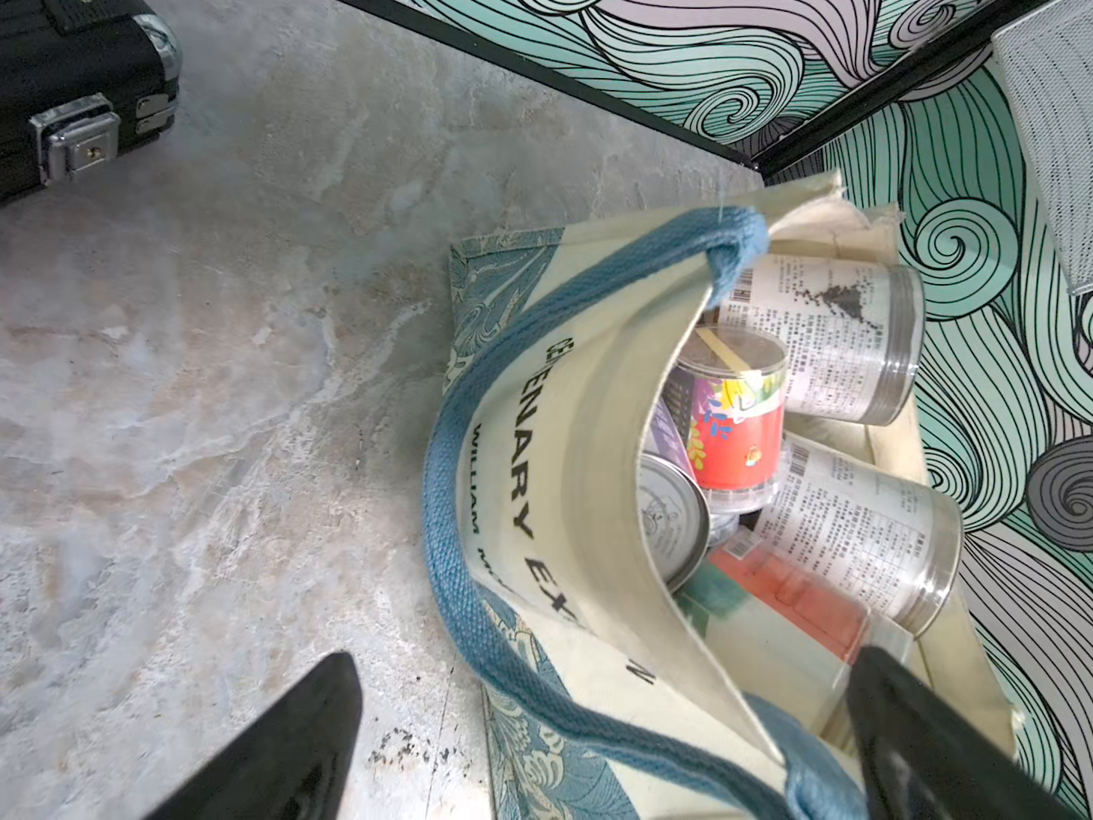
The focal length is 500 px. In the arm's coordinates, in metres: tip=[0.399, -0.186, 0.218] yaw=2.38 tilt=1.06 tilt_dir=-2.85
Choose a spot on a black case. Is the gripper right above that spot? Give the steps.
Black case: at (36, 56)
Spot straight below the gripper: (315, 628)
Gap right in the image ≈ -0.138 m
Gap up in the image ≈ 0.177 m
Image right, in the arm's axes = (cos(yaw), sin(yaw)) = (cos(2.38), sin(2.38)) = (-0.724, 0.690)
Image up, in the arm's axes = (-sin(yaw), cos(yaw)) = (-0.690, -0.724)
Move = gap right · image right + gap up · image up = -0.138 · (-0.724, 0.690) + 0.177 · (-0.690, -0.724) = (-0.022, -0.223) m
New position = tip + move = (0.399, -0.186) + (-0.022, -0.223) = (0.377, -0.409) m
Length of the move = √((-0.022)² + (-0.223)²) = 0.224 m
Lined up (within 0.02 m)? 0.224 ≥ 0.02, so no
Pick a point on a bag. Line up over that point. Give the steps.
Bag: at (625, 724)
Spot straight below the gripper: (315, 628)
Gap right in the image ≈ 0.062 m
Gap up in the image ≈ -0.024 m
Image right, in the arm's axes = (cos(yaw), sin(yaw)) = (cos(2.38), sin(2.38)) = (-0.724, 0.690)
Image up, in the arm's axes = (-sin(yaw), cos(yaw)) = (-0.690, -0.724)
Move = gap right · image right + gap up · image up = 0.062 · (-0.724, 0.690) + (-0.024) · (-0.690, -0.724) = (-0.028, 0.060) m
New position = tip + move = (0.399, -0.186) + (-0.028, 0.060) = (0.371, -0.126) m
Length of the move = √((-0.028)² + 0.060²) = 0.066 m
Lined up already (within 0.02 m)? 0.066 ≥ 0.02, so no
